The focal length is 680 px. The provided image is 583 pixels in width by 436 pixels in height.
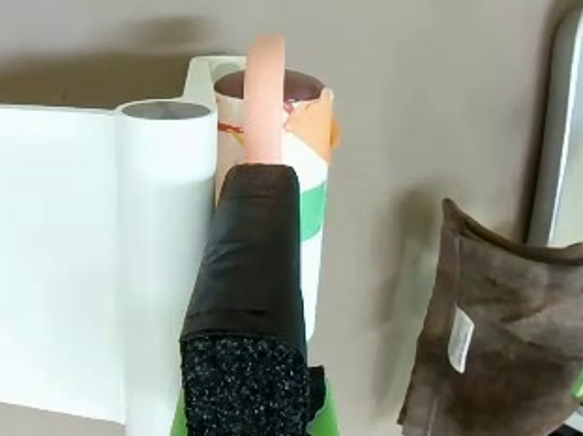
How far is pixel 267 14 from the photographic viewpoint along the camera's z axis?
0.28 metres

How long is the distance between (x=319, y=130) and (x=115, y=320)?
0.10 m

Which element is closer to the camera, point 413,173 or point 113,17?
point 113,17

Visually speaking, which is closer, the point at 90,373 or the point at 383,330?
the point at 90,373

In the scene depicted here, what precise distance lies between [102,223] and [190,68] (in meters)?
0.09

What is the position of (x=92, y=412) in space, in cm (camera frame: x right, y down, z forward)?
(-6.3, 6.3, 20.6)

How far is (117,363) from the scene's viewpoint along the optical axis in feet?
0.65

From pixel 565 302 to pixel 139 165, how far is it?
0.26 metres

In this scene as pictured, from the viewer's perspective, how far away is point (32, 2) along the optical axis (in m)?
0.21

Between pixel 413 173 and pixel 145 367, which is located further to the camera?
pixel 413 173

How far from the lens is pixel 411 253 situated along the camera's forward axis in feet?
1.35

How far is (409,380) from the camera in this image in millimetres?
431

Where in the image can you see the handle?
(252,365)

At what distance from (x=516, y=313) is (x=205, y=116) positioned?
0.830ft

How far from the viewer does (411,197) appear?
39.5cm

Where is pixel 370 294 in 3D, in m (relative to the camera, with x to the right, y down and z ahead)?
(0.046, 0.045, 0.395)

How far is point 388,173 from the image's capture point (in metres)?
0.37

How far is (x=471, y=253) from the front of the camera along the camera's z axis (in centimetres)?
36.6
